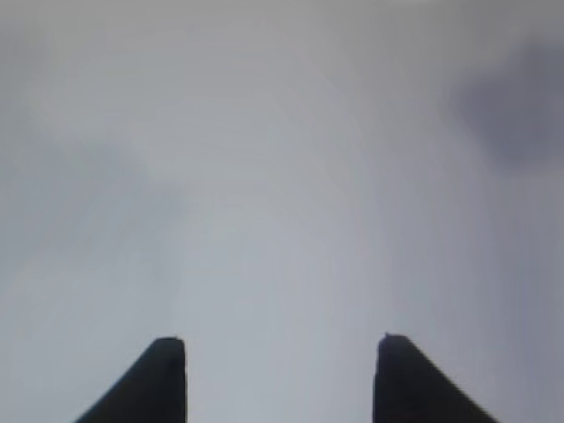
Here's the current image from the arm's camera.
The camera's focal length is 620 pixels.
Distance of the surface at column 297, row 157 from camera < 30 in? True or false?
true
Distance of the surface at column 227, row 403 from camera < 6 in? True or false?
false
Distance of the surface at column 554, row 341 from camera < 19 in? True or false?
true
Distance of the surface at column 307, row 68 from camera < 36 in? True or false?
true
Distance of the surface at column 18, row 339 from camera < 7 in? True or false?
false
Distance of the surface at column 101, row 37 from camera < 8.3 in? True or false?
false
